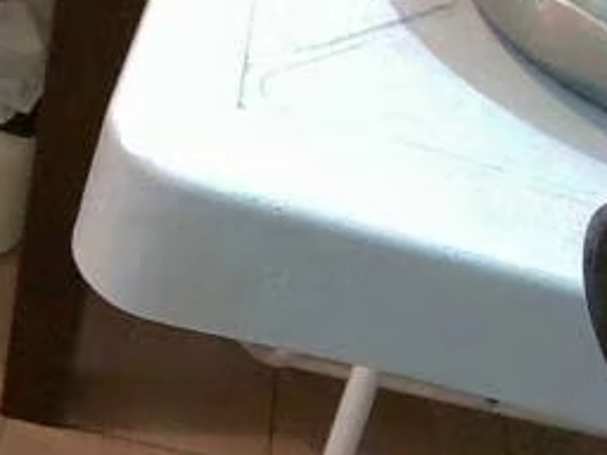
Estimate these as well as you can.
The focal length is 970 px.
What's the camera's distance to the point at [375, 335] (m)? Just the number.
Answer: 0.211
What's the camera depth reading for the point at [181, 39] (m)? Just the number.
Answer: 0.242
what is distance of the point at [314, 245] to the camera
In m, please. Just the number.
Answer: 0.201
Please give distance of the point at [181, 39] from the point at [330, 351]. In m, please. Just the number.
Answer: 0.088
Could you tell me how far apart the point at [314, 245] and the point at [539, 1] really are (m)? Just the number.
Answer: 0.102
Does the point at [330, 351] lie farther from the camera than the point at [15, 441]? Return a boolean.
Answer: False
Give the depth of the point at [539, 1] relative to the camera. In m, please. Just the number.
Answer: 0.254
